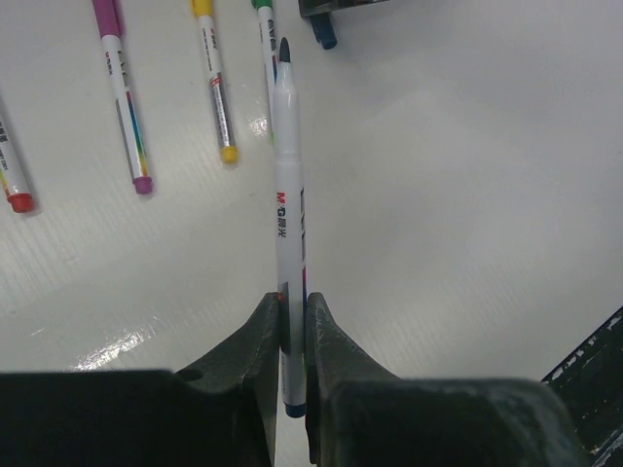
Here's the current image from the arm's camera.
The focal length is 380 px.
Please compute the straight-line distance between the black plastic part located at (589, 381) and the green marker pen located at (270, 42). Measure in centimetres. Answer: About 33.6 cm.
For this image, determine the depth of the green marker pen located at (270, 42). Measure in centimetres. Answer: About 25.5 cm.
